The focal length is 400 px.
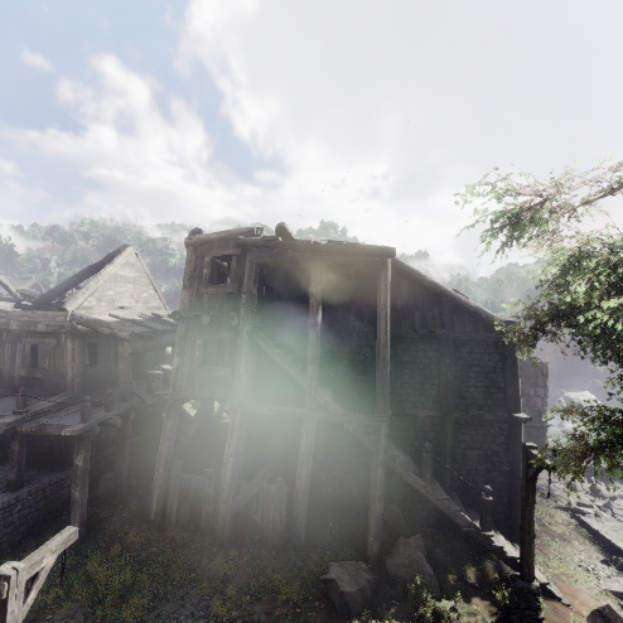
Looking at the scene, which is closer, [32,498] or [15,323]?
[32,498]

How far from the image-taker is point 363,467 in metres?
15.0

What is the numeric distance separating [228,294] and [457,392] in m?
9.07

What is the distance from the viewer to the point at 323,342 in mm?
15466

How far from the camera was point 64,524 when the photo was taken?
1282 cm

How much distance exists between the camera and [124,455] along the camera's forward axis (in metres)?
14.6

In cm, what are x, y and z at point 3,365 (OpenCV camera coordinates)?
(-1154, 201, 1517)

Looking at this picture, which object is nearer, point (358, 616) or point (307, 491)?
point (358, 616)

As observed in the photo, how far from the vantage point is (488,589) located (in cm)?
1202

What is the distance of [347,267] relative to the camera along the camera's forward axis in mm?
13455

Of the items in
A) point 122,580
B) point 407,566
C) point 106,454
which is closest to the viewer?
point 122,580

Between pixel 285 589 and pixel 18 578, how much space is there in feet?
24.9

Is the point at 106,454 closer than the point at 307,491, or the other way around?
the point at 307,491

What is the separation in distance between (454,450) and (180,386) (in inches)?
395

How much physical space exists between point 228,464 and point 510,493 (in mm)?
10136

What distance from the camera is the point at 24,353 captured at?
49.5 ft

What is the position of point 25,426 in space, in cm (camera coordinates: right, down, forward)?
(-848, 343, 1208)

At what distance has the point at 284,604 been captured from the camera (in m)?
10.8

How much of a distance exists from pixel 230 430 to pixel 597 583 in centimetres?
1316

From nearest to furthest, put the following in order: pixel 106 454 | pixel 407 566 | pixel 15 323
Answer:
pixel 407 566, pixel 15 323, pixel 106 454

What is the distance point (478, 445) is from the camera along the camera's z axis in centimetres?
1483

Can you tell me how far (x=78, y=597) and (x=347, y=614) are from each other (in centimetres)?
680

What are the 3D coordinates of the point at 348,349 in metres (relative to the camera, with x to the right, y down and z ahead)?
(1.43, 1.47, 15.39)
